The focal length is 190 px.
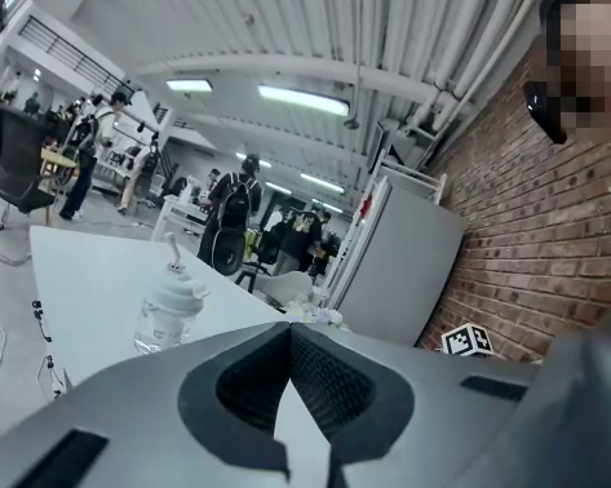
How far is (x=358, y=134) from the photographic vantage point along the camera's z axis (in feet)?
9.40

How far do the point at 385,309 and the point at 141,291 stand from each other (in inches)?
42.25

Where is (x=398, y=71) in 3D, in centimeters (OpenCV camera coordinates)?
(99.3, -171.1, 146.2)

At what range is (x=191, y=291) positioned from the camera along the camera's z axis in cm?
25.4

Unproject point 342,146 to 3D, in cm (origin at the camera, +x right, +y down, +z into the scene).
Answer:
(73.6, -183.2, 341.1)

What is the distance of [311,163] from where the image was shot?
393.8 centimetres

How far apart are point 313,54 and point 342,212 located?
9.945 feet

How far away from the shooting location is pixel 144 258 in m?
0.50

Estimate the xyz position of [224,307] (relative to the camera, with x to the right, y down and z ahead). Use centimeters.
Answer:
(-23.3, 19.0, 52.8)

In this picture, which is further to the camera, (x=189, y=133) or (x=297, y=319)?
(x=189, y=133)

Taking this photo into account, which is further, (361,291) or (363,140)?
(363,140)

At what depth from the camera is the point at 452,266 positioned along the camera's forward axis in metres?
1.07

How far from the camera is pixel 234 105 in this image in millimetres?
3131

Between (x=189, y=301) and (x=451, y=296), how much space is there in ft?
4.06

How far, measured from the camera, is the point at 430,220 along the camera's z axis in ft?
3.28

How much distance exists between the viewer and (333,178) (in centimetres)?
410.9

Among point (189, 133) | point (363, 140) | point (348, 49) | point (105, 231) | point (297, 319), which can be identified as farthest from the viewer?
point (189, 133)

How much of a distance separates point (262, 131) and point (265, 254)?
2.61 metres

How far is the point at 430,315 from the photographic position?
1.08 metres

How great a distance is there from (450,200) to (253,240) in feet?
10.06

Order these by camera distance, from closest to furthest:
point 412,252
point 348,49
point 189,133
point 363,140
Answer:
point 412,252, point 348,49, point 363,140, point 189,133

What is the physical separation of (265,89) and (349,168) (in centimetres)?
232.0
